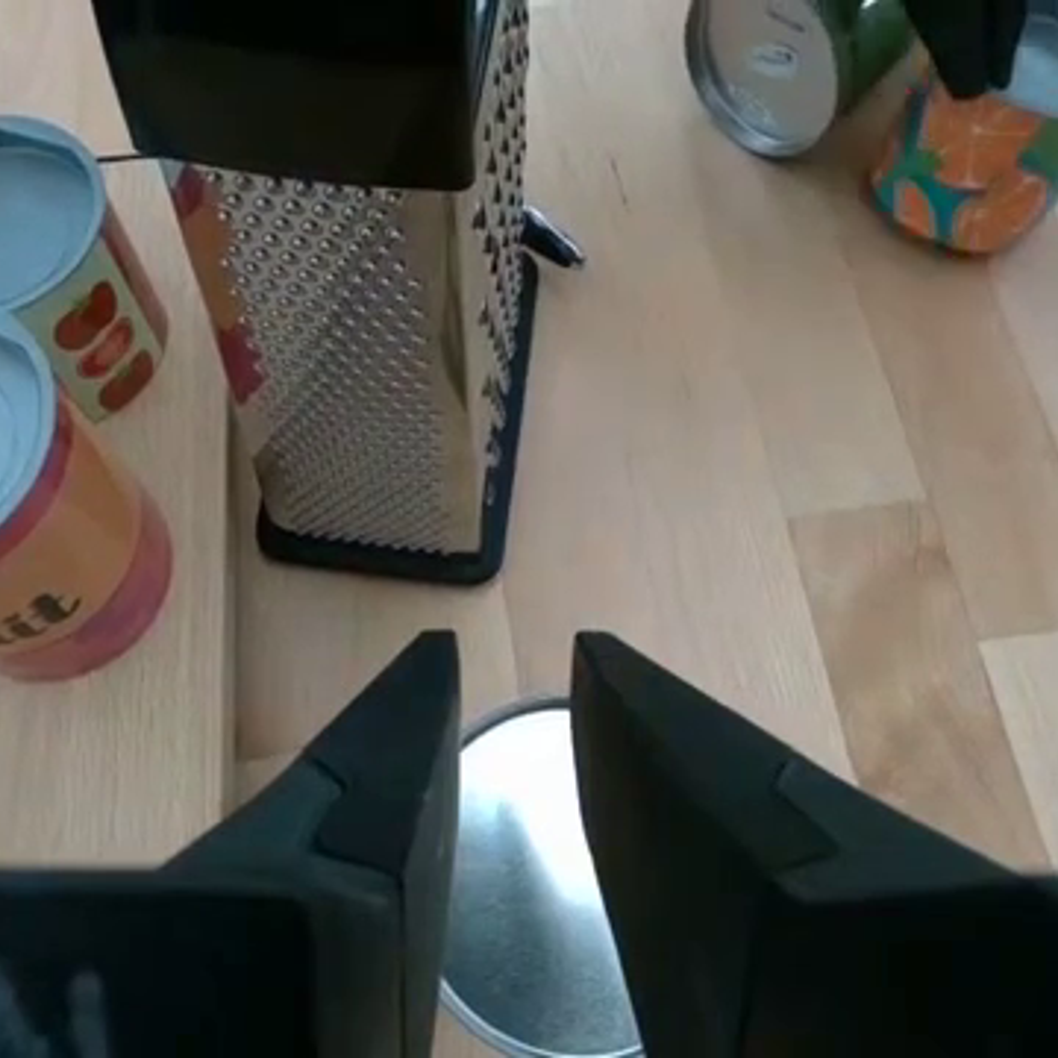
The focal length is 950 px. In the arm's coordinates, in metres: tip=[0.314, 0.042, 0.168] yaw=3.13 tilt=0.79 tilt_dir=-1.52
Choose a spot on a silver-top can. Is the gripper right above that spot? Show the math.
Silver-top can: at (530, 886)
Where the gripper would land: (516, 796)
Offset right in the image ≈ 0.002 m
Offset up in the image ≈ -0.016 m
Image right, in the arm's axes = (cos(yaw), sin(yaw)) = (cos(3.13), sin(3.13)) = (-1.000, 0.012)
Image up, in the arm's axes = (-sin(yaw), cos(yaw)) = (-0.012, -1.000)
Move = offset right × image right + offset up × image up = 0.002 × (-1.000, 0.012) + (-0.016) × (-0.012, -1.000) = (-0.002, 0.016) m
New position = tip + move = (0.314, 0.042) + (-0.002, 0.016) = (0.312, 0.058) m
Distance to move = √((-0.002)² + 0.016²) = 0.016 m
Lined up (within 0.02 m)? 0.016 < 0.02, so yes
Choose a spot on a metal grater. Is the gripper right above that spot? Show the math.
Metal grater: at (380, 327)
Where the gripper would land: (516, 796)
Offset right in the image ≈ -0.024 m
Offset up in the image ≈ 0.085 m
Image right, in the arm's axes = (cos(yaw), sin(yaw)) = (cos(3.13), sin(3.13)) = (-1.000, 0.012)
Image up, in the arm's axes = (-sin(yaw), cos(yaw)) = (-0.012, -1.000)
Move = offset right × image right + offset up × image up = -0.024 × (-1.000, 0.012) + 0.085 × (-0.012, -1.000) = (0.023, -0.085) m
New position = tip + move = (0.314, 0.042) + (0.023, -0.085) = (0.337, -0.043) m
Distance to move = √(0.023² + (-0.085)²) = 0.088 m
Lined up (within 0.02 m)? 0.088 ≥ 0.02, so no
